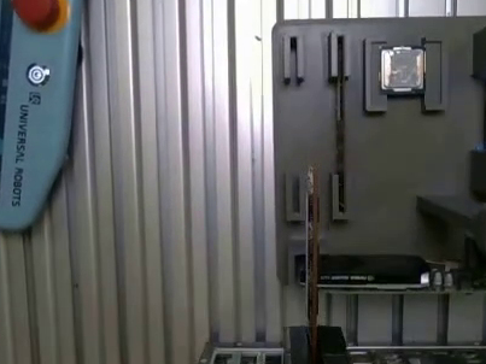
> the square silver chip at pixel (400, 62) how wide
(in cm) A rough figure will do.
3 centimeters
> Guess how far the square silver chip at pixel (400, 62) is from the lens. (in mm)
370 millimeters
